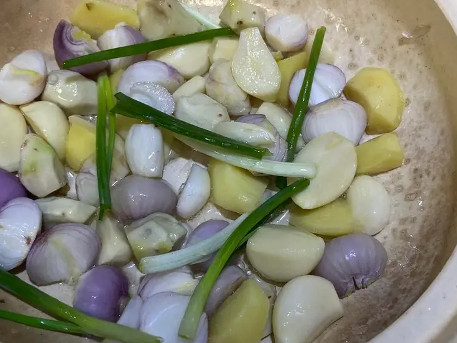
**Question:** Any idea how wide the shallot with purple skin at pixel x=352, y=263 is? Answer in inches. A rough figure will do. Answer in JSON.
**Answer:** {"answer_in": 1}

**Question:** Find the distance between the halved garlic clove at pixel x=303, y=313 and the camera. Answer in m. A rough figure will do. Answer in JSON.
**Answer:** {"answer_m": 0.26}

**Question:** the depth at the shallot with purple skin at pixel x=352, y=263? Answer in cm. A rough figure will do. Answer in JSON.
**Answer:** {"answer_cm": 27}

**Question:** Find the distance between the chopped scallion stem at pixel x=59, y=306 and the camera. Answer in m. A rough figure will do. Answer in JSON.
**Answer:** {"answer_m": 0.26}

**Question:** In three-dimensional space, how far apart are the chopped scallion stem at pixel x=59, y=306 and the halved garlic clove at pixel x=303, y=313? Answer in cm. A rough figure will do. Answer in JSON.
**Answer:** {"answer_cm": 8}

